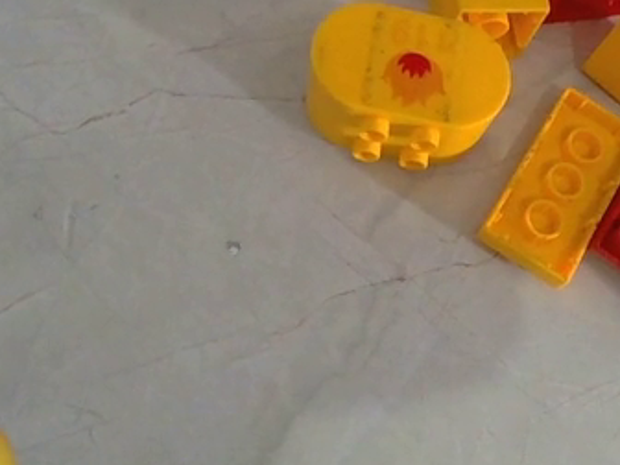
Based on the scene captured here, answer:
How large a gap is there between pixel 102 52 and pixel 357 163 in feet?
0.309

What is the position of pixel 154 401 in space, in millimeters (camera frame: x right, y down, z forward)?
(-45, 49, 218)

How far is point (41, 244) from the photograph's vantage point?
9.01 inches

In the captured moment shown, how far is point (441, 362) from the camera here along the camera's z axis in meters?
0.226

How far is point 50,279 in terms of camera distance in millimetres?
226

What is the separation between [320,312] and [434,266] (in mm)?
40

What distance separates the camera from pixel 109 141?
0.787 ft

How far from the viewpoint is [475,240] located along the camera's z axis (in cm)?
23.8

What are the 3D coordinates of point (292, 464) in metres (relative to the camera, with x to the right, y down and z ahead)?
(-0.005, 0.067, 0.215)

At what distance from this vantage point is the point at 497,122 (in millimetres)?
252

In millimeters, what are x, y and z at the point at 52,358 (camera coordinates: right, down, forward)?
(-74, 36, 219)

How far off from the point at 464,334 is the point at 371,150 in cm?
6.6

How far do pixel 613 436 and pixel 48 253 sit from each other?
0.603 ft

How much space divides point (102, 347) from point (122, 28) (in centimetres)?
10.9

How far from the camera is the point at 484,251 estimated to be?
0.779 ft

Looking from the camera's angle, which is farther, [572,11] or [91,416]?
[572,11]

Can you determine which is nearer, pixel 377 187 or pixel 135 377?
pixel 135 377

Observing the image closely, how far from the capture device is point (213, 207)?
23.6cm

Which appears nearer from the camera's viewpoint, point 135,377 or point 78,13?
point 135,377

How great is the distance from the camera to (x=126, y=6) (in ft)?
0.835
